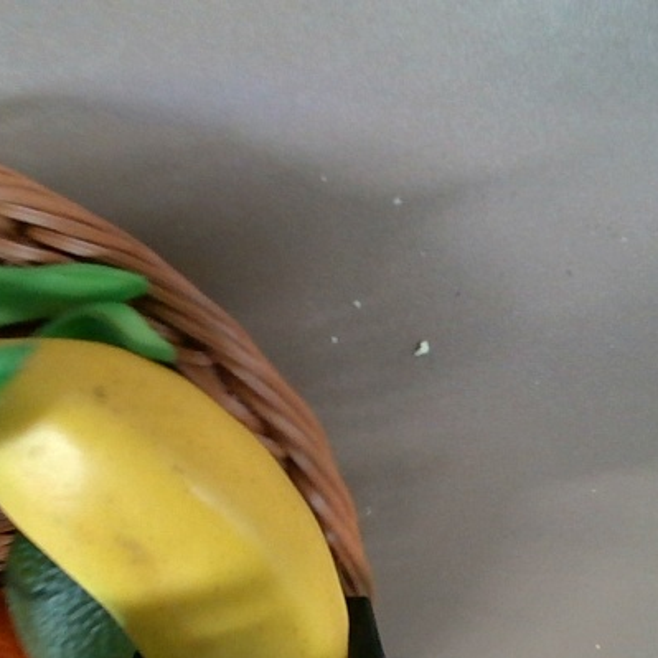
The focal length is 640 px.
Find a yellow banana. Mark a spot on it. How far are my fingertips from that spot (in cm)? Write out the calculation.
Where the fingertips would meet: at (267, 630), depth ≈ 16.4 cm
Yellow banana: at (142, 487), depth ≈ 10.3 cm
Ahead = object depth - fingertip depth = 10.3 - 16.4 = -6.1 cm
Right of the fingertips ≈ -1.6 cm
Down from the fingertips ≈ -4.5 cm
Straight-line distance = sqrt(ahead^2 + right^2 + down^2) = sqrt((-6.1)^2 + (-1.6)^2 + (-4.5)^2) = 7.7 cm
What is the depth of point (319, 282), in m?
0.195
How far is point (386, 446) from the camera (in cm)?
21.9
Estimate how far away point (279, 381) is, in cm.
15.4
